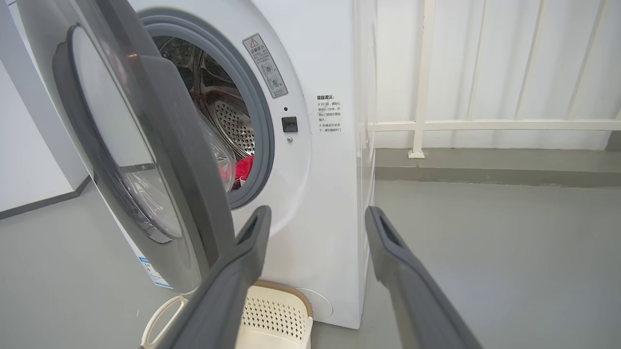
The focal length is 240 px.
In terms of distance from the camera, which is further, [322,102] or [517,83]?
[517,83]

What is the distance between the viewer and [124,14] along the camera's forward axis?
6.01 inches

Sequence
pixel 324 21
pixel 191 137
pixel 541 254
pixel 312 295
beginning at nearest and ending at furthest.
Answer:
pixel 191 137 → pixel 324 21 → pixel 312 295 → pixel 541 254

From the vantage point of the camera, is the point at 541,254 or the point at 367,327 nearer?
the point at 367,327

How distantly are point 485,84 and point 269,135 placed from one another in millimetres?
1148

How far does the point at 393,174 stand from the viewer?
3.777 ft

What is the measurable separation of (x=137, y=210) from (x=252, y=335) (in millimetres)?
374

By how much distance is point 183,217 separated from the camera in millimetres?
175

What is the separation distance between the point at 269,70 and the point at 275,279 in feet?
1.292

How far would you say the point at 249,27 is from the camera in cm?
29.6

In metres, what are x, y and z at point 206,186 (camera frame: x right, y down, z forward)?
(-0.079, -0.005, 0.178)

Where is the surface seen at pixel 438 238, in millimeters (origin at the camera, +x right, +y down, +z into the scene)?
(414, 148, 776)

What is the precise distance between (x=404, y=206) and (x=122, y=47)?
3.160ft

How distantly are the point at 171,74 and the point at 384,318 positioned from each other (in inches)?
23.86

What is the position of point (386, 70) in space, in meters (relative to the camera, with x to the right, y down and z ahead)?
(0.359, -0.587, 1.134)

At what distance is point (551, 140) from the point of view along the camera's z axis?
1.093 metres

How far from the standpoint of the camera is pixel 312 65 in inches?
11.08

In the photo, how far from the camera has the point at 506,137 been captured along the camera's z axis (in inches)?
45.30

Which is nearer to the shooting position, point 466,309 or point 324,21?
point 324,21

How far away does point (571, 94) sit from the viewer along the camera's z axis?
93.9 cm

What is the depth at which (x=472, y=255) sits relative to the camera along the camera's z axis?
2.273 ft

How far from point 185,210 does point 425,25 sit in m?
1.165

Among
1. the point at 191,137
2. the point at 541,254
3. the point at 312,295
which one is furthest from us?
the point at 541,254
